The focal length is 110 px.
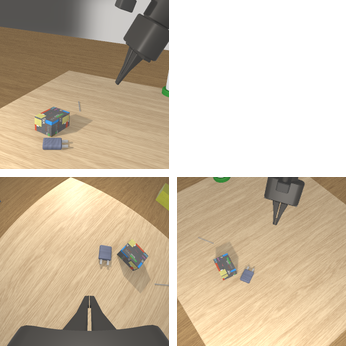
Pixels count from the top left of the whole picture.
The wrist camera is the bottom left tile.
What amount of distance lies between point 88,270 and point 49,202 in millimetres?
319

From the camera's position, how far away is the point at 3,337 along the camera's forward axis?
0.867 feet

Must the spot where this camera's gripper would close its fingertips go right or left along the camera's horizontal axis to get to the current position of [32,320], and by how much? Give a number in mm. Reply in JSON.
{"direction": "left", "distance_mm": 170}

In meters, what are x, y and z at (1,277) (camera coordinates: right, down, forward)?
(-0.291, 0.056, 0.320)

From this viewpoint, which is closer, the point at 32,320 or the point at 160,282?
the point at 32,320

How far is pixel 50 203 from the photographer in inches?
16.01

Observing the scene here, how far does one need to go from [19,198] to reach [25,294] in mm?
1541

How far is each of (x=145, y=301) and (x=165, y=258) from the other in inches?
7.63

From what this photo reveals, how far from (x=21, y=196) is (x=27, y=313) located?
1633mm

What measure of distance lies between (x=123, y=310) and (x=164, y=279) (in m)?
0.201

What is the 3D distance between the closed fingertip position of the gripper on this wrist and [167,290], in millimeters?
368

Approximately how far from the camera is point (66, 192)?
42.6 cm

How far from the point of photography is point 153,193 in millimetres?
1428

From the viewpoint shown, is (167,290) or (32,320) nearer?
(32,320)

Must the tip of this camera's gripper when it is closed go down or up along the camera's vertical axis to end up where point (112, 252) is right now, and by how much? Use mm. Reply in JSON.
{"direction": "up", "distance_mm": 76}

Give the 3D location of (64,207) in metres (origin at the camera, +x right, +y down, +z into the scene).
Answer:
(-0.081, -0.212, 0.403)

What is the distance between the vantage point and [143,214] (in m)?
1.266

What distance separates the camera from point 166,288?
1.110 feet

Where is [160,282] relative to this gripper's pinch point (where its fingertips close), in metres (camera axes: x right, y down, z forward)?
(0.270, 0.030, 0.200)

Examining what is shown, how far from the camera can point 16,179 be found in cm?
138.3

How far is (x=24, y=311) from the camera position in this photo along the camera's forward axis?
299 mm

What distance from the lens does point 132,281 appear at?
341mm

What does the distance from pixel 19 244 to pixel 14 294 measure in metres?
0.171

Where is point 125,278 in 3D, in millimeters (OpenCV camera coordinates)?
(132, 55, 342)
